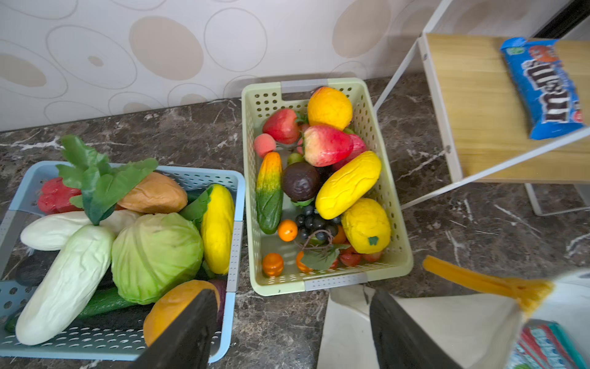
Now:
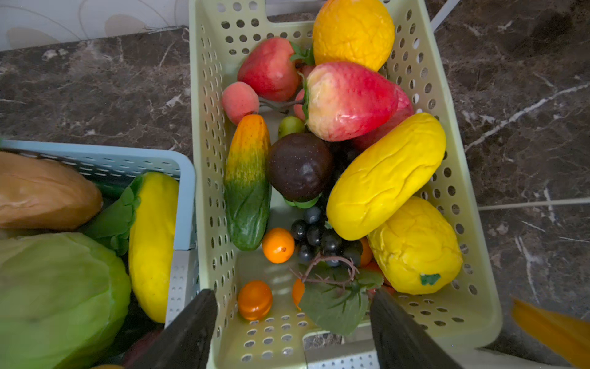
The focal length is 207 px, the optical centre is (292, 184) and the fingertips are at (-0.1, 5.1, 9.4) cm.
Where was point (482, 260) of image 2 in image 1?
[401, 230]
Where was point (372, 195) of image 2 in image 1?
[338, 193]
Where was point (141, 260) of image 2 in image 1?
[211, 231]
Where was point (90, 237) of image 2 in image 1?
[184, 218]
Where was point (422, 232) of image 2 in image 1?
[367, 214]
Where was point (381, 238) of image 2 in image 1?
[347, 220]
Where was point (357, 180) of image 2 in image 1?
[331, 185]
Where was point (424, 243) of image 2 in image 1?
[367, 219]
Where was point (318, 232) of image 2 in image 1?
[312, 219]
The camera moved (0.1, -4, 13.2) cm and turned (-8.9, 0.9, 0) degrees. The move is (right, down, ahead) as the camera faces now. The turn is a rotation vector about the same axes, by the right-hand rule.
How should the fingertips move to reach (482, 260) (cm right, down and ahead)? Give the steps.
Same point in image 1: (401, 230)
Lens distortion: small
Corrected for the turn = (401, 230) rotated by (8.9, -0.9, 0) degrees = (395, 197)
Shift in x = 395 - 482 = -87 px
Pixels from centre = 395 - 292 = 103 px
Depth = (focal length * move right - pixels from centre * move ahead) / shift = (207 * 0.1 - 103 * 13.2) / (-87) = (20.7 - 1359.6) / (-87) = -1338.9 / (-87) = 15.4 cm
Right of the camera ≈ 14.3 cm
Down from the camera ≈ 5.3 cm
From the fingertips = (right, down, depth) - fingertips = (14.3, 5.3, 15.4) - (-0.1, 5.1, 9.4) = (14.4, 0.2, 6.0) cm
Between the fingers? no
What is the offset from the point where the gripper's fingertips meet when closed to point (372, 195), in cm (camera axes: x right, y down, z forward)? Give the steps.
Same point in image 1: (338, 193)
Lens distortion: small
Corrected for the turn = (338, 193) rotated by (8.9, -0.9, 0) degrees = (335, 161)
Shift in x = 335 - 372 = -37 px
Pixels from centre = 335 - 292 = 43 px
Depth = (focal length * move right - pixels from centre * move ahead) / shift = (207 * 0.1 - 43 * 13.2) / (-37) = (20.7 - 567.6) / (-37) = -546.9 / (-37) = 14.8 cm
Right of the camera = (x - centre x) * depth / focal length = (372 - 292) * 14.8 / 207 = 5.7 cm
Down from the camera = (y - centre y) * depth / focal length = (195 - 184) * 14.8 / 207 = 0.8 cm
From the fingertips = (right, down, depth) - fingertips = (5.7, 0.8, 14.8) - (-0.1, 5.1, 9.4) = (5.8, -4.3, 5.4) cm
Between the fingers? no
